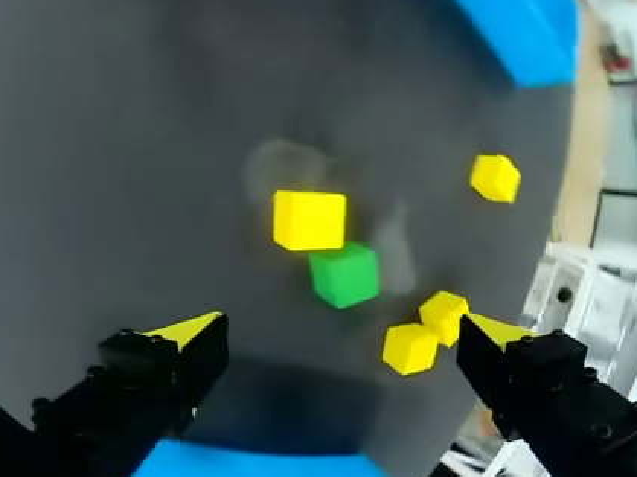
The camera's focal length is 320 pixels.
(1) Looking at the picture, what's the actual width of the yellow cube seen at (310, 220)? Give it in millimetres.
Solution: Around 39 millimetres, I'd say.
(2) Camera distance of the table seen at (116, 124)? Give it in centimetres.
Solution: Around 13.0 centimetres.
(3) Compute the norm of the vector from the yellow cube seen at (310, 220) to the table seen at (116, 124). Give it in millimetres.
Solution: Roughly 117 millimetres in a straight line.
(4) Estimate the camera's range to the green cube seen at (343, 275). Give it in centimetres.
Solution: It's about 17.2 centimetres away.
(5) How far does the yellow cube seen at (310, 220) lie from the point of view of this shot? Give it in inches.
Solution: Roughly 6.3 inches from the viewpoint.
